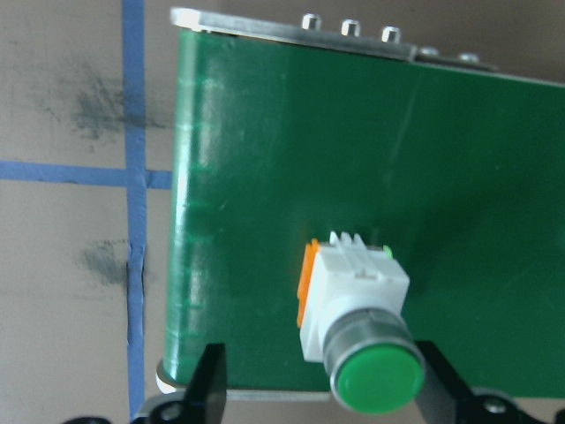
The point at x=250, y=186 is 6.7 centimeters above the table.
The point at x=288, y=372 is 6.9 centimeters above the table.
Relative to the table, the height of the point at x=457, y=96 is 6.8 centimeters.
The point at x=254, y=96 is 6.8 centimeters above the table.
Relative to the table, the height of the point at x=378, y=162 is 6.7 centimeters.
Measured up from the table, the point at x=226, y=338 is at 6.8 centimeters.
